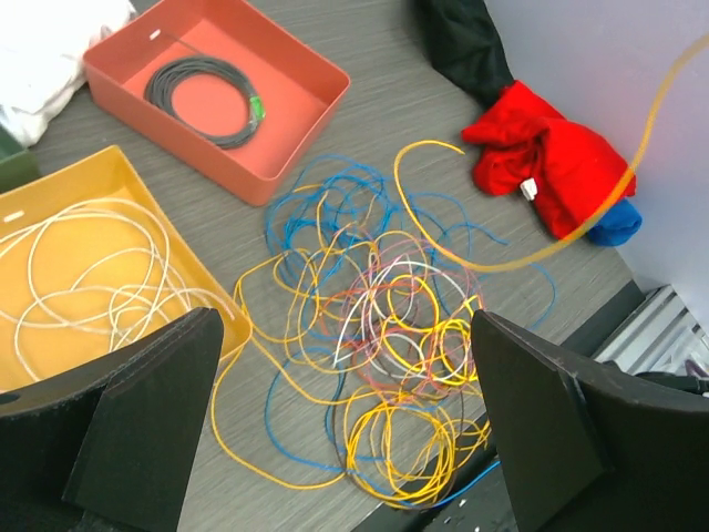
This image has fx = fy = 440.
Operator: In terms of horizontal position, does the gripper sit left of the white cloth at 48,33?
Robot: no
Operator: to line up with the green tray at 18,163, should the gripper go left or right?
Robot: left
